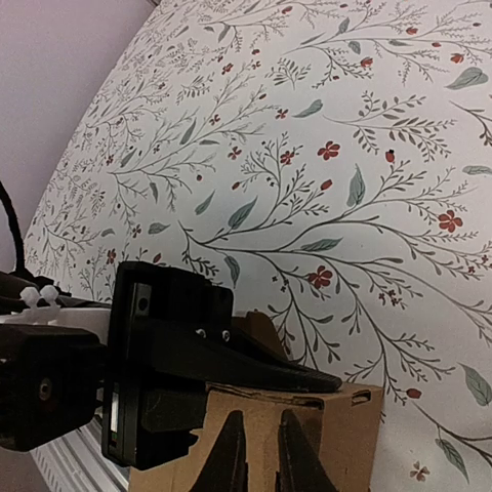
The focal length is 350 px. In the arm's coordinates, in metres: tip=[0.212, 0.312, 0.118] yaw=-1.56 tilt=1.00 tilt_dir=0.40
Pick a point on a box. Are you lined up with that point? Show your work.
Box: pixel (339, 422)
Spot straight below the gripper: (358, 409)
Gap right in the image ≈ 0.012 m (as if seen from straight overhead; perspective puts the point's pixel left of the landing spot)
Gap up in the image ≈ -0.002 m
Image right, in the arm's axes = (cos(yaw), sin(yaw)) = (cos(-1.56), sin(-1.56)) = (0.011, -1.000)
Image up, in the arm's axes = (-sin(yaw), cos(yaw)) = (1.000, 0.011)
Move = gap right · image right + gap up · image up = 0.012 · (0.011, -1.000) + (-0.002) · (1.000, 0.011) = (-0.002, -0.012) m
Goal = tip + move = (0.212, 0.312) + (-0.002, -0.012) = (0.210, 0.300) m
Distance to move = √((-0.002)² + (-0.012)²) = 0.012 m
Lined up (within 0.02 m)? 0.012 < 0.02, so yes
